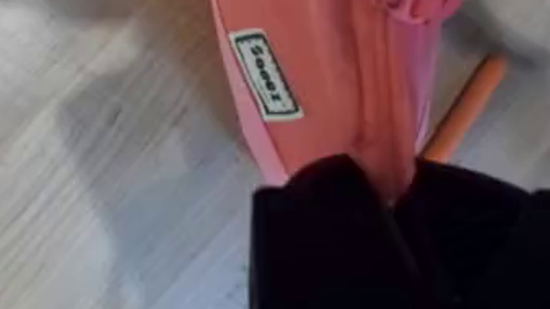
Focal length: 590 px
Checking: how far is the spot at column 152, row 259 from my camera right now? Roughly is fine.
25 cm

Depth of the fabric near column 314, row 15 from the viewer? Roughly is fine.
17 cm

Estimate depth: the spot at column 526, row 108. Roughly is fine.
30 cm

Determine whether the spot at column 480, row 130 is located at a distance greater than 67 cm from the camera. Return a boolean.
False

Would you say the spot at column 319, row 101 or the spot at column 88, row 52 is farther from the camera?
The spot at column 88, row 52

